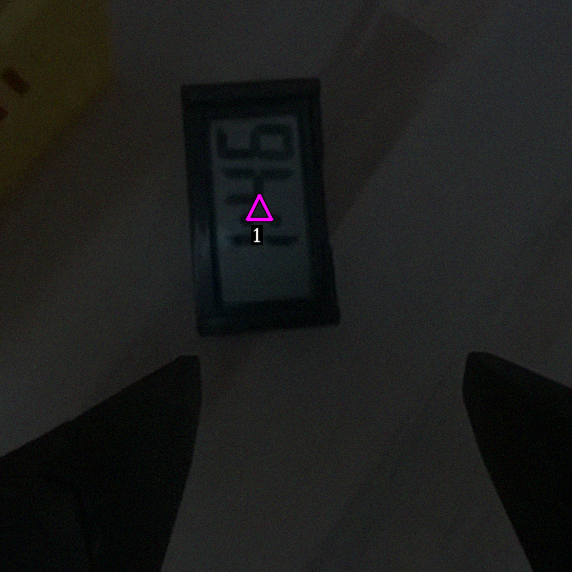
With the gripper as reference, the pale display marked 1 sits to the left.
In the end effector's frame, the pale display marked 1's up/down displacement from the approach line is 2.9 centimeters up.
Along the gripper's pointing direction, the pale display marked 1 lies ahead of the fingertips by 3.3 centimeters.
